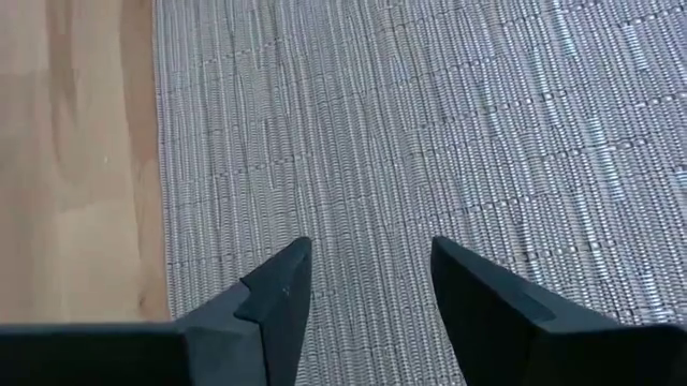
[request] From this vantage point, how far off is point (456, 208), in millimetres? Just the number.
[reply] 126
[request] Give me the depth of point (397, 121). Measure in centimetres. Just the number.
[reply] 13.6
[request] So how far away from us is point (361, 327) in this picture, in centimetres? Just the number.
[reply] 12.6
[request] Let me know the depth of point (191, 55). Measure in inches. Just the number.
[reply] 6.4
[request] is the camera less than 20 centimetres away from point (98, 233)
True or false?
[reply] true
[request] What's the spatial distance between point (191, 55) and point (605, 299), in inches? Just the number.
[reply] 7.6
